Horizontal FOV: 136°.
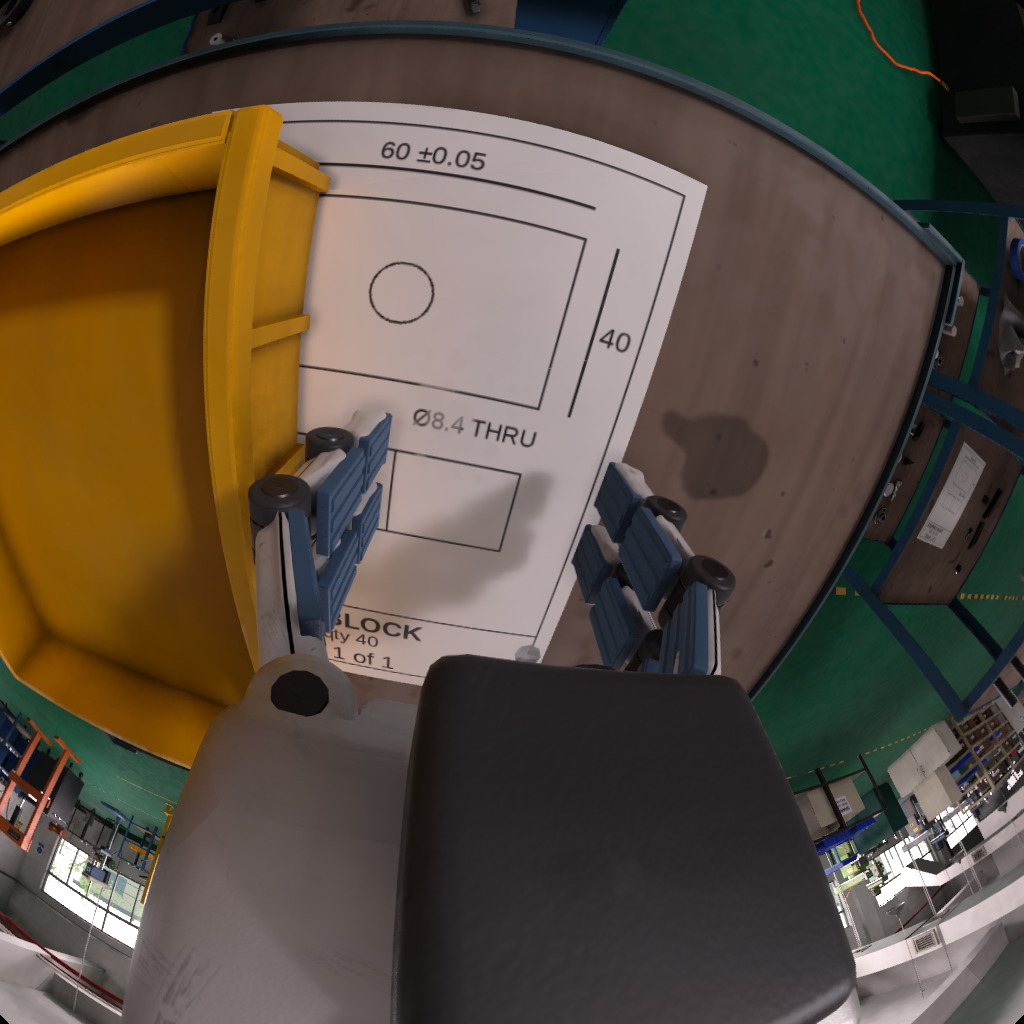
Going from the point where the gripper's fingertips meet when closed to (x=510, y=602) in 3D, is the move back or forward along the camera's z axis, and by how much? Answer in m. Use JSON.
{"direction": "forward", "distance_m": 0.073}

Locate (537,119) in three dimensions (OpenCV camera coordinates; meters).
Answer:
(0.009, -0.145, 0.113)

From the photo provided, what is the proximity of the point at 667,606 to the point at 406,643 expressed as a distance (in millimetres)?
170

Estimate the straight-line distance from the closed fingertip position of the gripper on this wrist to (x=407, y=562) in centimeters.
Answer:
7.6

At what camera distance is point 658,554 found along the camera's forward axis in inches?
4.38

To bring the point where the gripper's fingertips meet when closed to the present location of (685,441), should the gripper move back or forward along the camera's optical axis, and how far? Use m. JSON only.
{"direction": "forward", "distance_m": 0.032}

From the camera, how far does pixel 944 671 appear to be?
2415mm

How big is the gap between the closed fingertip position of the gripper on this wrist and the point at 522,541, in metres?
0.057

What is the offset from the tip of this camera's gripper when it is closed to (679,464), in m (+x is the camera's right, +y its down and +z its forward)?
(0.085, -0.022, 0.038)

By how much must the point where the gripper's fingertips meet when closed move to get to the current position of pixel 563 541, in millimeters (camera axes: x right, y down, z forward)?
(32, 13, 55)

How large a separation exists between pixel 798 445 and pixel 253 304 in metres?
0.236

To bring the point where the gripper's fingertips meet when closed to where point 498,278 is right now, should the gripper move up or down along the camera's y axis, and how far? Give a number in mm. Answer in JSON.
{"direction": "up", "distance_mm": 87}

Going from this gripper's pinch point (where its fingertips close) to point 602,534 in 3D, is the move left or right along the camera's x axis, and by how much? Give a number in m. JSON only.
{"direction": "right", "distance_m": 0.043}

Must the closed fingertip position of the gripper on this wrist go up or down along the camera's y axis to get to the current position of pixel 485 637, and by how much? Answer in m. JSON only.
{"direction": "down", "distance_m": 0.070}

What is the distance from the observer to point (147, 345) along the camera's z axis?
0.454 ft

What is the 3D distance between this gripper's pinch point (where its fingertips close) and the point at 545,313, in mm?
79

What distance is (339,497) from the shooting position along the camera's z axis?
9.7cm

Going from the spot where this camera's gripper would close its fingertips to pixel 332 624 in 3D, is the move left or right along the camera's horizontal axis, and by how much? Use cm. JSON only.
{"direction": "left", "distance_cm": 4.3}

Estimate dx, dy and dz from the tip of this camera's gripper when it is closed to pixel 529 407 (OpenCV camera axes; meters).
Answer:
(0.015, -0.043, 0.022)

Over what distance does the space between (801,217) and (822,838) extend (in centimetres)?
433.5
